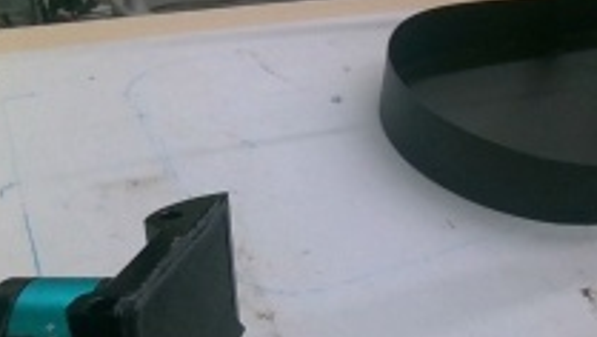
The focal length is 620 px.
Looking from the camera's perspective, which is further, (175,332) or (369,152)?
(369,152)

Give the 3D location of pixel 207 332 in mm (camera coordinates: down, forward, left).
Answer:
(25, 95, 14)

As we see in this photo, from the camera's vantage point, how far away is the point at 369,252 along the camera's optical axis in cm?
23.4

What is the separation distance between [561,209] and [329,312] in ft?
0.358

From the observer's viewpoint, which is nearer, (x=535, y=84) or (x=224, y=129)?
(x=224, y=129)

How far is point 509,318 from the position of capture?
8.13 inches

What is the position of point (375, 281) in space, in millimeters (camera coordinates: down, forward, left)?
(41, 221, -28)

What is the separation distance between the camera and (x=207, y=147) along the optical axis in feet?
0.947

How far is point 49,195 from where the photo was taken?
0.257 m

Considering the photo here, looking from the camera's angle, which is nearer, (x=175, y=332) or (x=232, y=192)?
(x=175, y=332)

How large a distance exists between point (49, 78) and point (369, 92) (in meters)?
0.161

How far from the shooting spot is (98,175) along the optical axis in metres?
0.269

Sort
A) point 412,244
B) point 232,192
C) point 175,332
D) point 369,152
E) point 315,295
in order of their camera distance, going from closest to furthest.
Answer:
point 175,332 → point 315,295 → point 412,244 → point 232,192 → point 369,152

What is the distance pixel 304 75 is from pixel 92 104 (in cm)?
10.9

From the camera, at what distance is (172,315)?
8.4 centimetres

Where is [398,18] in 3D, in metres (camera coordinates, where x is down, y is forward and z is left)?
(-0.101, 0.427, -0.069)

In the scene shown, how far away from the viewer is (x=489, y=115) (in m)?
0.320

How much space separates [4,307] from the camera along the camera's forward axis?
86 millimetres

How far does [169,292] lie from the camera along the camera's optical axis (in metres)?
0.083

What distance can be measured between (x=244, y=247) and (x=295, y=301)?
0.033 metres

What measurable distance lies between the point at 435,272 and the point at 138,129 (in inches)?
6.03

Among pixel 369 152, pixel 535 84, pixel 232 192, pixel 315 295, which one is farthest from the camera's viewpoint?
pixel 535 84

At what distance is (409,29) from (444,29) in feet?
0.093
